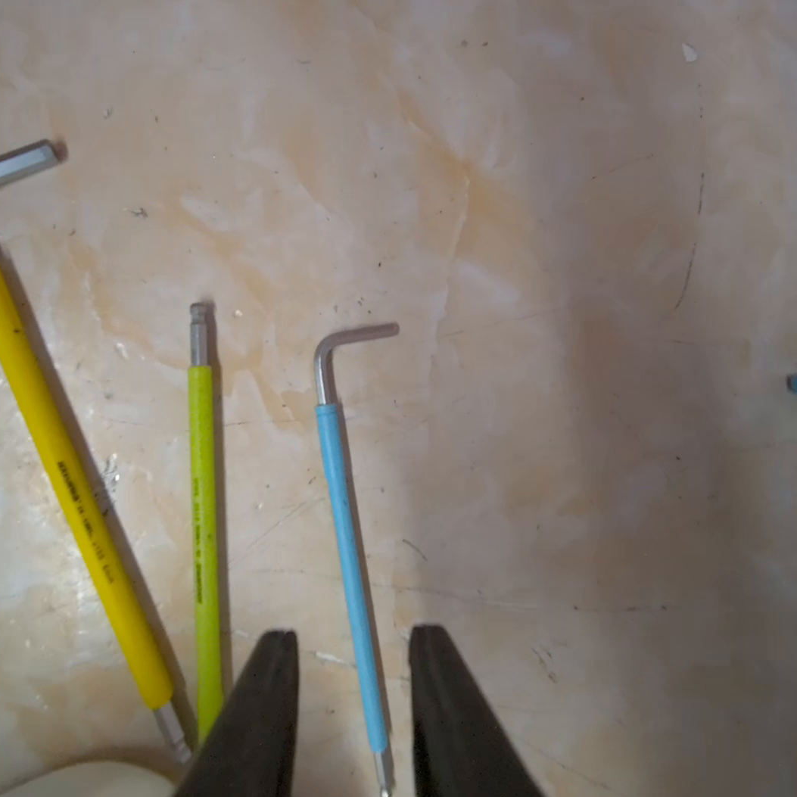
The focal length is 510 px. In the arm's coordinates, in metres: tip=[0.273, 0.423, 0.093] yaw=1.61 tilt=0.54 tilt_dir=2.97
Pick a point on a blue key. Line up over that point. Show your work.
Blue key: at (344, 522)
Where the gripper would land: (319, 557)
Gap right in the image ~ 0.007 m
Gap up in the image ~ 0.012 m
Image right, in the arm's axes = (cos(yaw), sin(yaw)) = (cos(1.61), sin(1.61)) = (-0.039, 0.999)
Image up, in the arm's axes = (-sin(yaw), cos(yaw)) = (-0.999, -0.039)
Move = gap right * image right + gap up * image up = 0.007 * (-0.039, 0.999) + 0.012 * (-0.999, -0.039) = (-0.012, 0.007) m
Target = tip + move = (0.273, 0.423) + (-0.012, 0.007) = (0.261, 0.430) m
Length of the move = sqrt((-0.012)**2 + 0.007**2) = 0.014 m
Lined up before moving (within 0.02 m)? 0.014 < 0.02, so yes
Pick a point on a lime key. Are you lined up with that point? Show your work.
Lime key: at (206, 522)
Where the gripper would land: (319, 557)
Gap right in the image ~ -0.037 m
Gap up in the image ~ 0.012 m
Image right, in the arm's axes = (cos(yaw), sin(yaw)) = (cos(1.61), sin(1.61)) = (-0.039, 0.999)
Image up, in the arm's axes = (-sin(yaw), cos(yaw)) = (-0.999, -0.039)
Move = gap right * image right + gap up * image up = -0.037 * (-0.039, 0.999) + 0.012 * (-0.999, -0.039) = (-0.011, -0.037) m
Target = tip + move = (0.273, 0.423) + (-0.011, -0.037) = (0.262, 0.386) m
Length of the move = sqrt((-0.011)**2 + (-0.037)**2) = 0.039 m
Lined up (within 0.02 m)? 0.039 >= 0.02, so no
